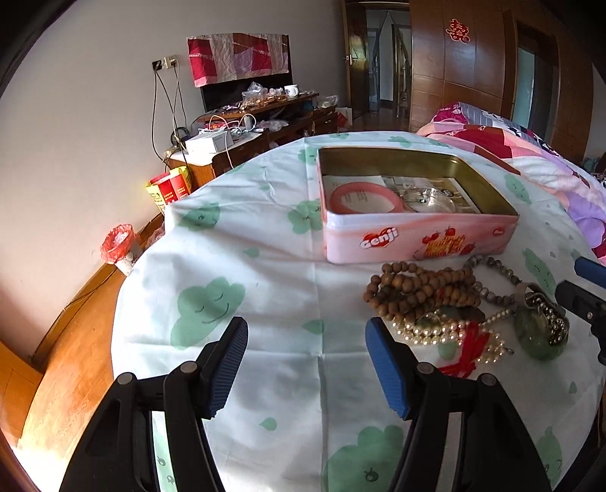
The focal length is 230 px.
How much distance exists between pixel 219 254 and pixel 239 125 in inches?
49.33

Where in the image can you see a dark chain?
(558, 329)

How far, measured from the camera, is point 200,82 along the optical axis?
3.051 feet

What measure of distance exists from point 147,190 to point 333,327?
4.800ft

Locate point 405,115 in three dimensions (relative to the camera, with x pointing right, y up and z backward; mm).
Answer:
(1693, 2478, -3135)

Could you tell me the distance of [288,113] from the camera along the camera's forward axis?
152.1 centimetres

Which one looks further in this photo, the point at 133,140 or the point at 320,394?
the point at 133,140

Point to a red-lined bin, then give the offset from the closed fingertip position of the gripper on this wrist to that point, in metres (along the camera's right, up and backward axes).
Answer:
(119, 246), offset (-0.912, 0.105, -0.746)

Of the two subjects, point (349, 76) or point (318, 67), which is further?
point (349, 76)

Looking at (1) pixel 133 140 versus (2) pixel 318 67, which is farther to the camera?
(2) pixel 318 67

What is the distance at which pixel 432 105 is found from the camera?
210.6 centimetres

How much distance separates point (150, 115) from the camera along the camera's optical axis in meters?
0.912

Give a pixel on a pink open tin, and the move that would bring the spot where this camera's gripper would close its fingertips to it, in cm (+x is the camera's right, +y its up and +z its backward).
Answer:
(417,242), offset (8.9, 4.9, -4.0)

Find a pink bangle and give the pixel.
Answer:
(360, 197)

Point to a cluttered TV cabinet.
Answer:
(258, 121)

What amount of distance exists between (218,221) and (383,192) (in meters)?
0.185

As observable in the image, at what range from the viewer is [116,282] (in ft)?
3.295

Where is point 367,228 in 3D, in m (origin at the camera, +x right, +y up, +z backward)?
(0.044, 0.023, -0.162)

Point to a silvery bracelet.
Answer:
(432,199)

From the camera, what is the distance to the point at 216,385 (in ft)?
0.231

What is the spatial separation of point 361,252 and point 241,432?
14.9 centimetres

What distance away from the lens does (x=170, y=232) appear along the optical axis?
205mm

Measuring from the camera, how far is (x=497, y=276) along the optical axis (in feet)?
0.525
